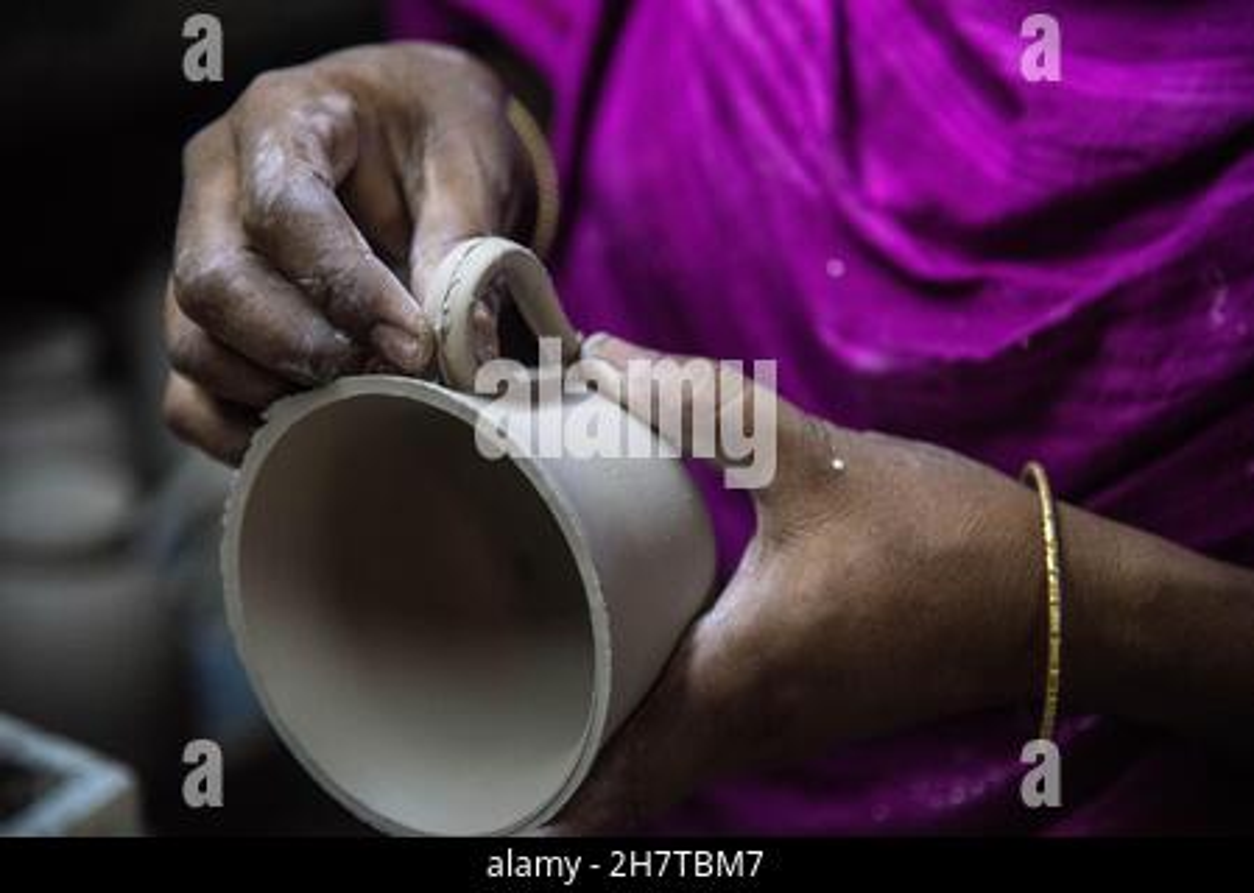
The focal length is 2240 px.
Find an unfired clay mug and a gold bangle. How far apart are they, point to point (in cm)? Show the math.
Unfired clay mug: pixel (453, 581), depth: about 50.6 cm
Gold bangle: pixel (1051, 595), depth: about 45.8 cm
Difference across the image: about 12.6 cm
Depth difference = 50.6 - 45.8 = 4.8 cm
Total distance = sqrt(difference across the image^2 + depth difference^2) = sqrt(12.6^2 + 4.8^2) = 13.5 cm
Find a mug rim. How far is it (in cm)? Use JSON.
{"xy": [554, 509], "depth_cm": 41.8}
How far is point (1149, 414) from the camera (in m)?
0.474
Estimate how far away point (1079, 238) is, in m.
0.485
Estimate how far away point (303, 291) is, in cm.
44.4
